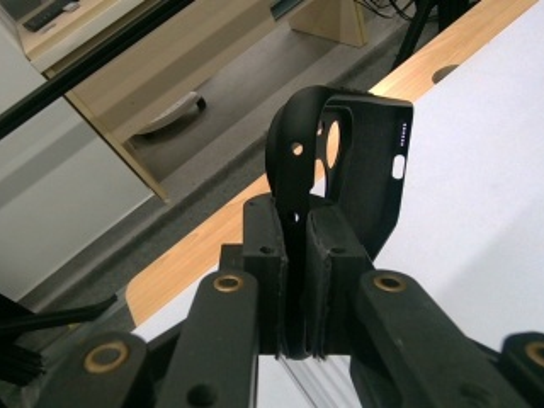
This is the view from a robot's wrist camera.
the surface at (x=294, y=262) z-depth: 9.8 cm
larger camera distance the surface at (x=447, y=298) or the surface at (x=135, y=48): the surface at (x=135, y=48)
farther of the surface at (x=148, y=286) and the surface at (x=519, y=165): the surface at (x=148, y=286)
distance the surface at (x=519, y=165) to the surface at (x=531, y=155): 1.7 cm
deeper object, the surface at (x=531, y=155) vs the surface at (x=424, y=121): the surface at (x=424, y=121)
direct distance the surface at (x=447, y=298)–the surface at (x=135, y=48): 124.7 cm
